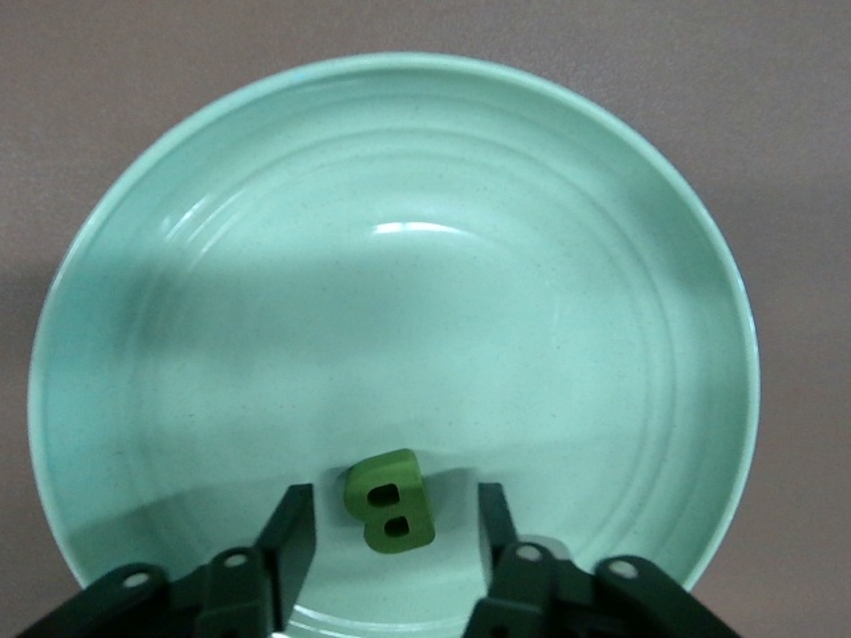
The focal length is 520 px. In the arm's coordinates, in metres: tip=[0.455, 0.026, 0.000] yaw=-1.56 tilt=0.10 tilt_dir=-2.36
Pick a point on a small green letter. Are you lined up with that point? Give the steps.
Small green letter: at (386, 495)
Where the gripper would land: (394, 508)
Gap right in the image ≈ -0.003 m
Gap up in the image ≈ 0.007 m
Image right, in the arm's axes = (cos(yaw), sin(yaw)) = (cos(-1.56), sin(-1.56)) = (0.011, -1.000)
Image up, in the arm's axes = (-sin(yaw), cos(yaw)) = (1.000, 0.011)
Move = gap right × image right + gap up × image up = -0.003 × (0.011, -1.000) + 0.007 × (1.000, 0.011) = (0.007, 0.003) m
Goal = tip + move = (0.455, 0.026) + (0.007, 0.003) = (0.462, 0.029) m
Length of the move = √(0.007² + 0.003²) = 0.008 m
Lined up (within 0.02 m)? 0.008 < 0.02, so yes
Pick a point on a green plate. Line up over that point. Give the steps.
Green plate: at (423, 253)
Where the gripper would land: (394, 508)
Gap right in the image ≈ 0.010 m
Gap up in the image ≈ 0.081 m
Image right, in the arm's axes = (cos(yaw), sin(yaw)) = (cos(-1.56), sin(-1.56)) = (0.011, -1.000)
Image up, in the arm's axes = (-sin(yaw), cos(yaw)) = (1.000, 0.011)
Move = gap right × image right + gap up × image up = 0.010 × (0.011, -1.000) + 0.081 × (1.000, 0.011) = (0.081, -0.009) m
Goal = tip + move = (0.455, 0.026) + (0.081, -0.009) = (0.536, 0.017) m
Length of the move = √(0.081² + (-0.009)²) = 0.081 m
Lined up before moving (within 0.02 m)? 0.081 ≥ 0.02, so no
